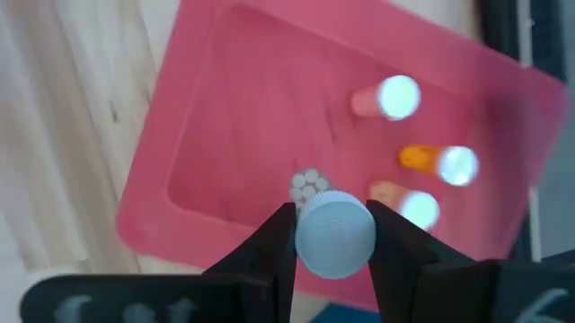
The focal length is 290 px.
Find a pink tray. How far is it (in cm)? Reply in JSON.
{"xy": [228, 126], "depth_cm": 23.6}
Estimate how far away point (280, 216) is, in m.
0.093
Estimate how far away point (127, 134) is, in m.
0.223
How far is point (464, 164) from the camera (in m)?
0.207
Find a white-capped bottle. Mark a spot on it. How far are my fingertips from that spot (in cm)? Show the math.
Where the fingertips would meet: at (316, 212), depth ≈ 10.9 cm
White-capped bottle: at (334, 235), depth ≈ 9.1 cm
Ahead = object depth - fingertip depth = 9.1 - 10.9 = -1.8 cm
Right of the fingertips ≈ 0.4 cm
Down from the fingertips ≈ 0.4 cm
Total distance = sqrt(ahead^2 + right^2 + down^2) = sqrt((-1.8)^2 + 0.4^2 + 0.4^2) = 1.9 cm
